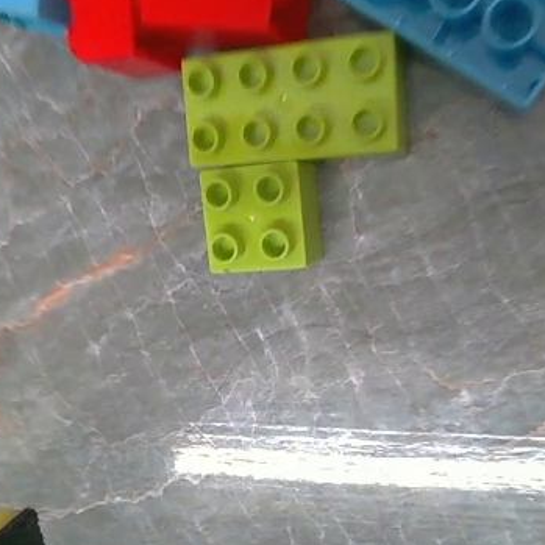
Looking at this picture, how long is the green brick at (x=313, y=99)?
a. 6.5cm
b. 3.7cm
a
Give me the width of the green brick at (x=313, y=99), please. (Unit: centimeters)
3.2cm
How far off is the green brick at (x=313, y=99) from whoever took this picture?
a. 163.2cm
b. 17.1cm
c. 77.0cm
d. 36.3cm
b
